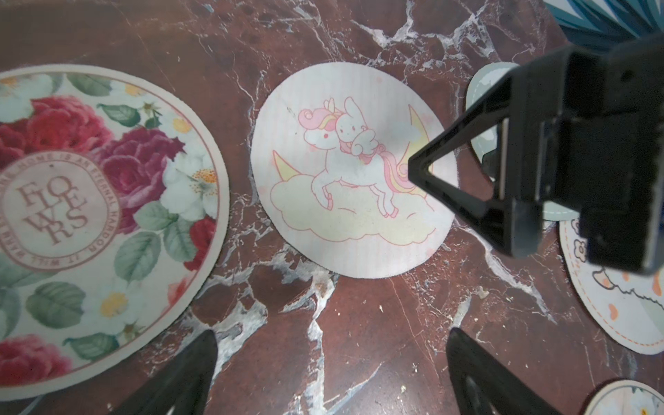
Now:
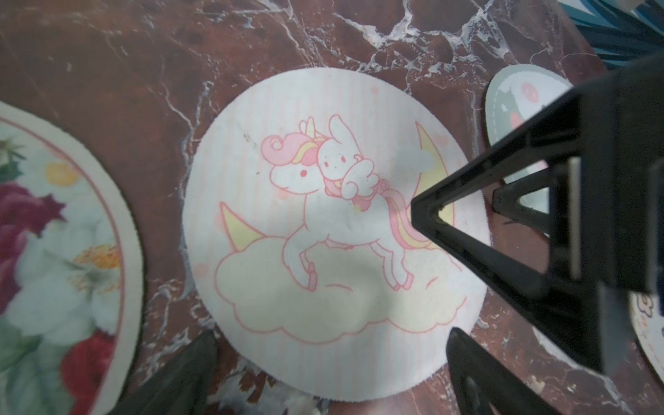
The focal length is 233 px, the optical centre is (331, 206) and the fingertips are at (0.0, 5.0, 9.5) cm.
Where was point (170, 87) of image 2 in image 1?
[239, 73]
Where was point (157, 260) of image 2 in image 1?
[236, 182]
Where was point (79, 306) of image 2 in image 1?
[196, 201]
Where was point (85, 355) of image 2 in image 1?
[201, 228]
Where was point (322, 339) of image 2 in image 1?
[335, 239]
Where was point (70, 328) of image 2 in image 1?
[192, 212]
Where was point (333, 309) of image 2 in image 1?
[343, 223]
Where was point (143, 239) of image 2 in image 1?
[227, 169]
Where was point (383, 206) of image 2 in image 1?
[380, 162]
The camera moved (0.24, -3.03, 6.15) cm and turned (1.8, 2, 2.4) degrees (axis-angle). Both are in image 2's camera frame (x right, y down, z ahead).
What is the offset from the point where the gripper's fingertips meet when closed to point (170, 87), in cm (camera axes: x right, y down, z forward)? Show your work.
Match in image 1: (239, 73)
Lens distortion: small
Corrected for the turn = (239, 73) rotated by (-1.8, -2, -2.4) degrees = (226, 85)
Shift in x = 226 - 170 = 56 px
Pixels from centre = 226 - 331 = -105 px
Depth = (focal length · move right - pixels from centre · move ahead) / shift = (233 · 0.24 - (-105) · 6.15) / 56 = (55.92 - (-645.75)) / 56 = 701.67 / 56 = 12.5 cm
Right of the camera ≈ -8.6 cm
Down from the camera ≈ -6.0 cm
Offset = (right, down, depth) - fingertips = (-8.6, -6.0, 12.5) - (0.0, 5.0, 9.5) = (-8.6, -11.0, 3.0) cm
Between the fingers? no
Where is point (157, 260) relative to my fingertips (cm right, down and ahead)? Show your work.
Match in image 1: (236, 182)
Lens distortion: small
Corrected for the turn = (236, 182) rotated by (-1.8, -2, -2.4) degrees = (226, 193)
Shift in x = 226 - 157 = 69 px
Pixels from centre = 226 - 331 = -105 px
Depth = (focal length · move right - pixels from centre · move ahead) / shift = (233 · 0.24 - (-105) · 6.15) / 69 = (55.92 - (-645.75)) / 69 = 701.67 / 69 = 10.2 cm
Right of the camera ≈ -7.6 cm
Down from the camera ≈ 2.2 cm
Offset = (right, down, depth) - fingertips = (-7.6, 2.2, 10.2) - (0.0, 5.0, 9.5) = (-7.6, -2.8, 0.7) cm
Between the fingers? no
